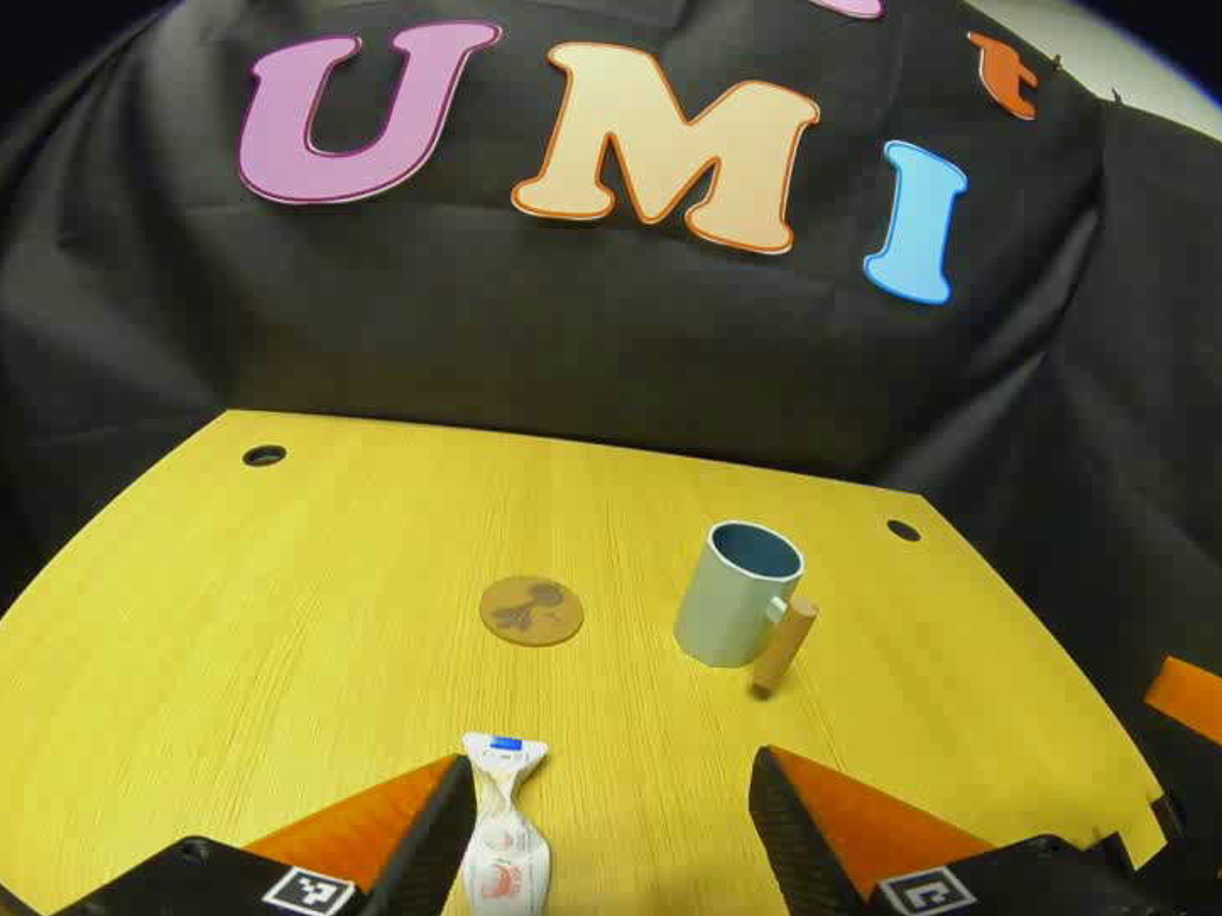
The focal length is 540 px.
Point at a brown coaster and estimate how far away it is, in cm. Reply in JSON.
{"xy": [524, 609], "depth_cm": 40.4}
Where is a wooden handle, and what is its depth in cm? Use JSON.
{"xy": [795, 626], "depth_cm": 32.4}
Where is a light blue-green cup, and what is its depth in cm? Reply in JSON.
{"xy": [712, 626], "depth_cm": 37.7}
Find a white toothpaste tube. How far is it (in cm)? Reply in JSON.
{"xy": [509, 854], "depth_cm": 22.5}
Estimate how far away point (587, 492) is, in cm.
59.2
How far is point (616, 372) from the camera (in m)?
0.66
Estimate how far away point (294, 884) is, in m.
0.06
